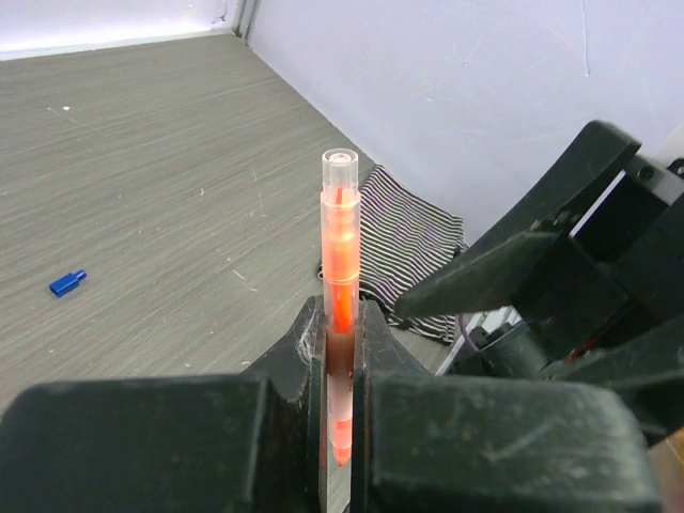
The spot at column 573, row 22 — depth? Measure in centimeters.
56.3
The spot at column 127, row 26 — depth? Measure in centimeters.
69.1
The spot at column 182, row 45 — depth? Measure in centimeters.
74.4
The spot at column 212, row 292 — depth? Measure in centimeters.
49.0
